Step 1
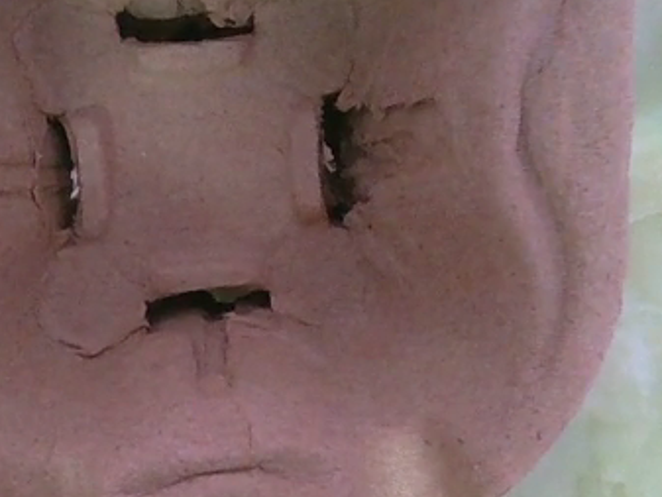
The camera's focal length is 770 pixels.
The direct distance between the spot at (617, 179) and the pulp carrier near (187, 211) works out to 6.6 centimetres.
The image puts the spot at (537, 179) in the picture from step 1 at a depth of 10.3 centimetres.
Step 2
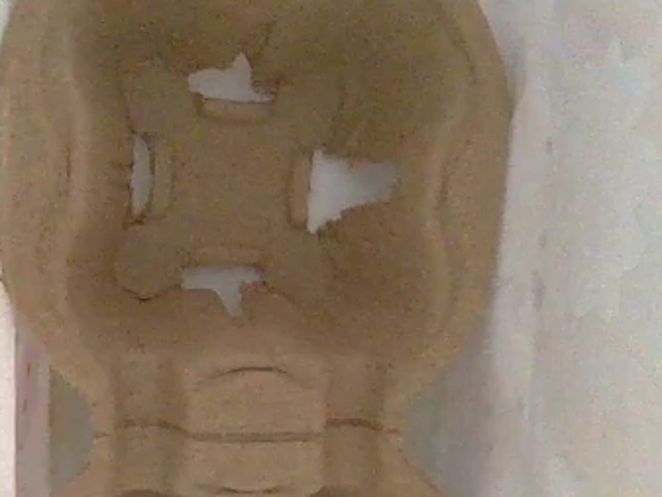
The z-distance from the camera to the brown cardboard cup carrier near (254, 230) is 20.8 centimetres.
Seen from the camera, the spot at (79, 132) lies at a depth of 15.1 centimetres.
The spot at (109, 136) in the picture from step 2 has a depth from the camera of 16.2 centimetres.
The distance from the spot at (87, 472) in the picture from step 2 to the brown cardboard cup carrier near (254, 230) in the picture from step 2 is 8.2 centimetres.
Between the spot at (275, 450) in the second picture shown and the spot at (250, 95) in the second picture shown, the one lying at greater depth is the spot at (250, 95) in the second picture shown.
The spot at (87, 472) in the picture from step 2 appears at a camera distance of 15.2 centimetres.
